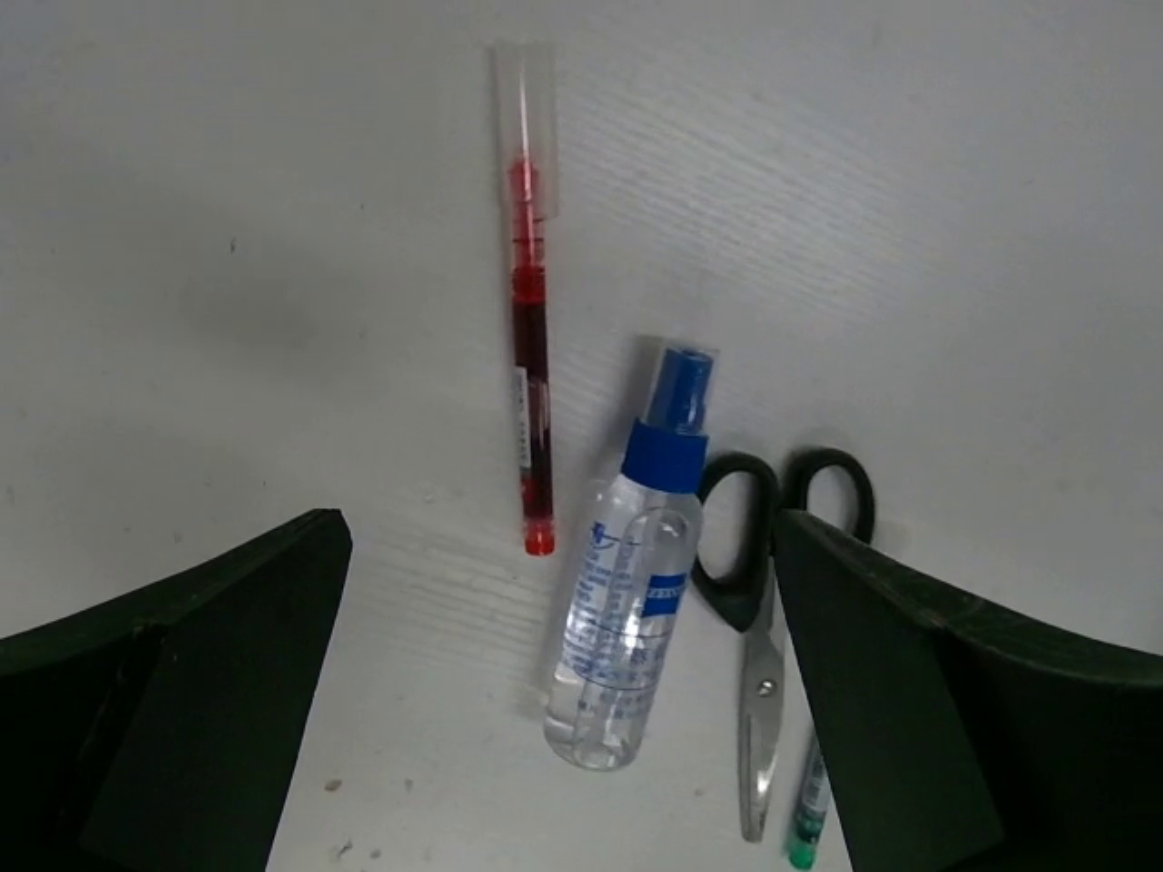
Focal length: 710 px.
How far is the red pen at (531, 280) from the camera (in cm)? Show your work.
Real size ≈ 14.0 cm
Edge pixels: (523, 45), (542, 555)
Size in the image = √((542 − 523)² + (555 − 45)²) = 510 px
Depth = focal length × real size / size in the image = 710 × 14.0 / 510 = 19.5 cm
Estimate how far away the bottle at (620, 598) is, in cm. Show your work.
Real size ≈ 13.1 cm
Edge pixels: (573, 762), (693, 347)
Size in the image = √((693 − 573)² + (762 − 347)²) = 432 px
Depth = focal length × real size / size in the image = 710 × 13.1 / 432 = 21.5 cm
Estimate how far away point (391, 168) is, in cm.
18.5
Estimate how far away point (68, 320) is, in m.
0.18
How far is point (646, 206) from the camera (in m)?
0.20
